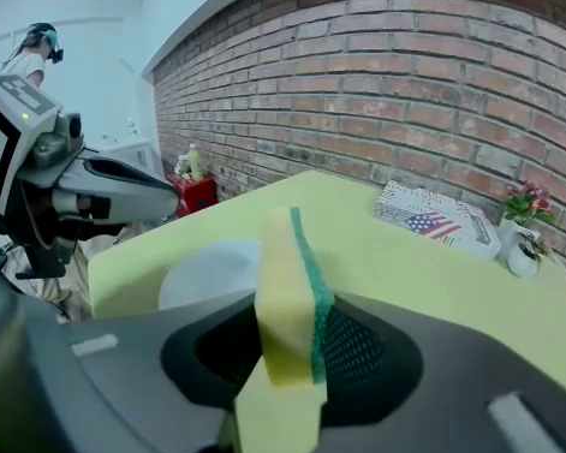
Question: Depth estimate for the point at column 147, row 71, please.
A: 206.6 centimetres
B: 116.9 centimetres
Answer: B

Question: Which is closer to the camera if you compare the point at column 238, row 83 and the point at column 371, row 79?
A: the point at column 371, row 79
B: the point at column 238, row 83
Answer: A

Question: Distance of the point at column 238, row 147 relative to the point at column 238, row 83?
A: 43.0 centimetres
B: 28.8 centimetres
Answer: B

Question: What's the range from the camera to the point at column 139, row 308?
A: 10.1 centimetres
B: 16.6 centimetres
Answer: B

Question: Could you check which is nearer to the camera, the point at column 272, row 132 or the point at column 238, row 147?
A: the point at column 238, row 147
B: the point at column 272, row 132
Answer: B

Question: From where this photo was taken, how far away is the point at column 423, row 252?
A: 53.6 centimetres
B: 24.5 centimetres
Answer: B

